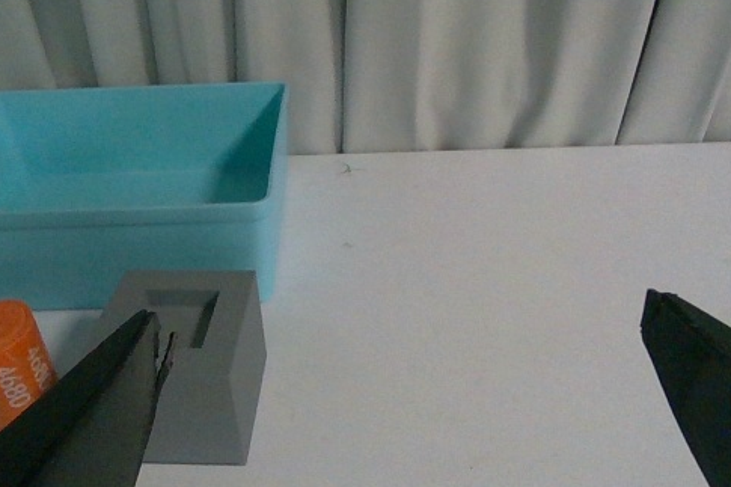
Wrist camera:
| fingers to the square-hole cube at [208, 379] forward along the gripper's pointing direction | 15.1 centimeters |
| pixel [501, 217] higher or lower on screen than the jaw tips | higher |
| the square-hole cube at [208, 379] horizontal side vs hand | left |
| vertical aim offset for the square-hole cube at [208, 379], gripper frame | down by 18.6 centimeters |
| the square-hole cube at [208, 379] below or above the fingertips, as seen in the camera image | below |
